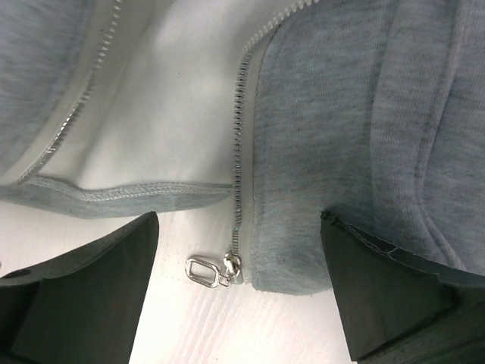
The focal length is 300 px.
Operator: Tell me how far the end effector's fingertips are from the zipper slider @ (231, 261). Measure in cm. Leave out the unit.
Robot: 4.5
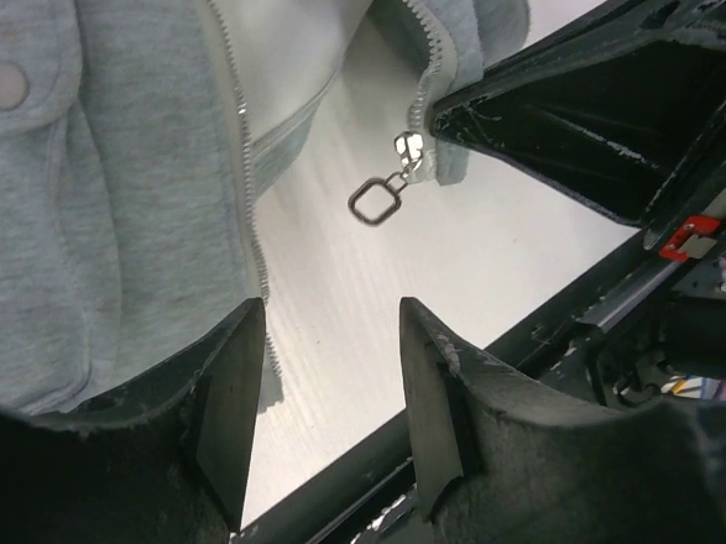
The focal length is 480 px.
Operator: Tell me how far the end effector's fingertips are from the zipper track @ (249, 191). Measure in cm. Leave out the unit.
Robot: 8.0
